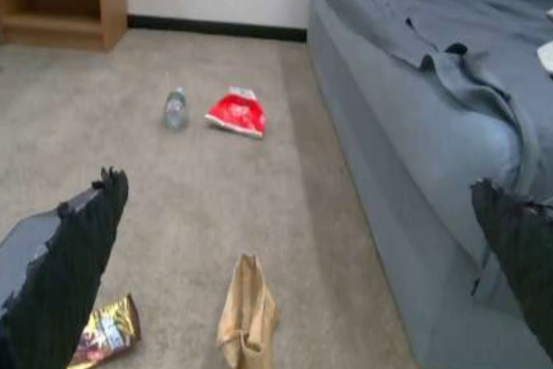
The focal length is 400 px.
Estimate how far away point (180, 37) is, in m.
1.78
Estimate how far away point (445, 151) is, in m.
0.49
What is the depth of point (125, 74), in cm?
138.5
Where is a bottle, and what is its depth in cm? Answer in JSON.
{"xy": [177, 100], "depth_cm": 109.2}
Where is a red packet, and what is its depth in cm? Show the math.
Position in the image: (237, 113)
Edge pixels: (216, 102), (265, 118)
Span in pixels = sqrt((265 - 216)^2 + (118 - 102)^2) = 52 px
Actual span ≈ 14.5 cm
Depth = focal length * actual span / span in pixels = 400 * 14.5 / 52 = 111.5 cm
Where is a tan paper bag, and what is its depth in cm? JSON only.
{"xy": [253, 316], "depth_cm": 58.3}
